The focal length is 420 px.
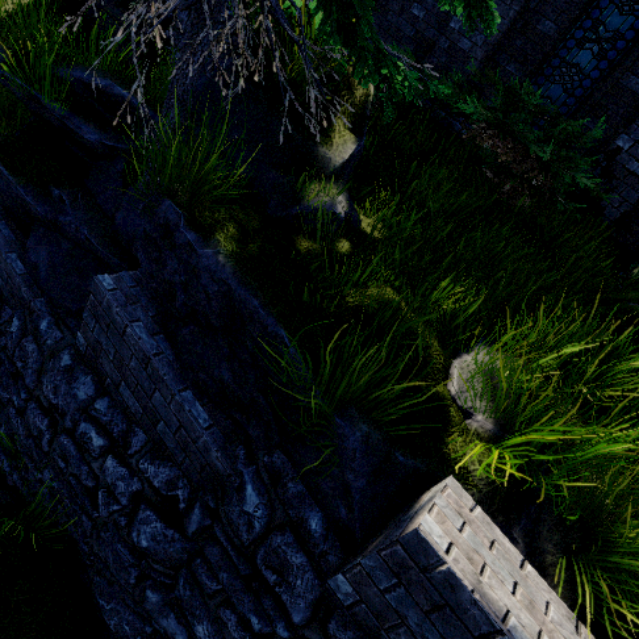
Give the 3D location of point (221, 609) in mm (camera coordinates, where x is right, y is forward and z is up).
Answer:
(-730, 3212, -2144)

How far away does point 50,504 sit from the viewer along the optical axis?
4.25 metres

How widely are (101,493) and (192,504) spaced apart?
36.8 inches

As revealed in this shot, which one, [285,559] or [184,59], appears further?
[184,59]

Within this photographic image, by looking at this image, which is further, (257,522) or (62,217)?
(62,217)

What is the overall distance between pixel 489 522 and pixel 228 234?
9.06 ft

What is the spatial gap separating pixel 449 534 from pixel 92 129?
18.5ft

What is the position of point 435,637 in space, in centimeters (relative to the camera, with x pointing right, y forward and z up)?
(62, 233, -169)

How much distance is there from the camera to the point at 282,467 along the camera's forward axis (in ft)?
9.91

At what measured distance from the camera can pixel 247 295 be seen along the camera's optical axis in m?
3.16

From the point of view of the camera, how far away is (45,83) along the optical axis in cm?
470

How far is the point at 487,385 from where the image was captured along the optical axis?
11.4 ft

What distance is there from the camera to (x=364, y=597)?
2.58 metres

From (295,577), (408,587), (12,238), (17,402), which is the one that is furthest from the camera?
(12,238)

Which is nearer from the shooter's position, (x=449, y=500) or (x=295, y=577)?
(x=449, y=500)

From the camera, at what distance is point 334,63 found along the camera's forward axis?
4678 millimetres

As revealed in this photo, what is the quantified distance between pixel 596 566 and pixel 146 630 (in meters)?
3.50

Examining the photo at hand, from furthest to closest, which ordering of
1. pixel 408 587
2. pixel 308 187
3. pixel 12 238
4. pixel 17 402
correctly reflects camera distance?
1. pixel 12 238
2. pixel 17 402
3. pixel 308 187
4. pixel 408 587

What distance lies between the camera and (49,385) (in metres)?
4.09

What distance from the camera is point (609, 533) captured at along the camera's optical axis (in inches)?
110

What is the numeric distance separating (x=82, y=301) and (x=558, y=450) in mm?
4720

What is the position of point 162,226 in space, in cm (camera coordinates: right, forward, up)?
(-131, 347, 78)

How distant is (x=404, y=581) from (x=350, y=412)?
0.97 m
